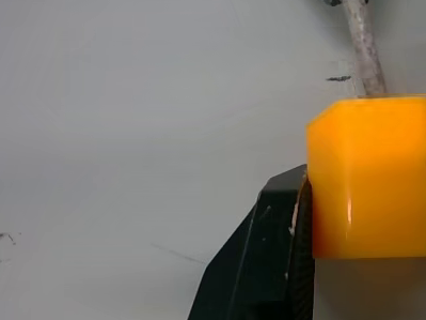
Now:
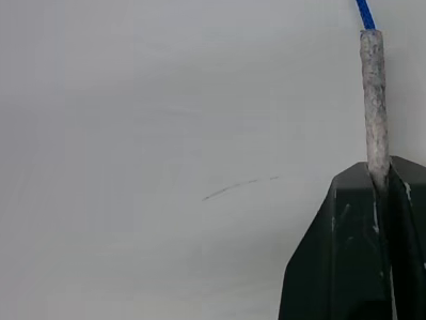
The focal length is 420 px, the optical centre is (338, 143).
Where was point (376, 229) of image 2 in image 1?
on the gripper
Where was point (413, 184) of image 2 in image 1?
on the gripper
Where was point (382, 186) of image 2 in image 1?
on the gripper
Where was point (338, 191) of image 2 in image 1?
on the gripper
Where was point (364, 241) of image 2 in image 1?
on the gripper
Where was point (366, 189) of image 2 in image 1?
on the gripper
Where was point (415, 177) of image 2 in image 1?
on the gripper
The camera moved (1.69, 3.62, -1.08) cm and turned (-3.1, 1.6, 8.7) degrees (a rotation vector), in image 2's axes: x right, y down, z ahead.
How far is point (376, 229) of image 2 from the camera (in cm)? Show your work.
Same point in image 1: it moves with the camera, so can't triangulate
Depth by eye ~ 6.7 cm
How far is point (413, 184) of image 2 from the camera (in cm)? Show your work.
Same point in image 1: it moves with the camera, so can't triangulate
Depth by eye ~ 7.6 cm
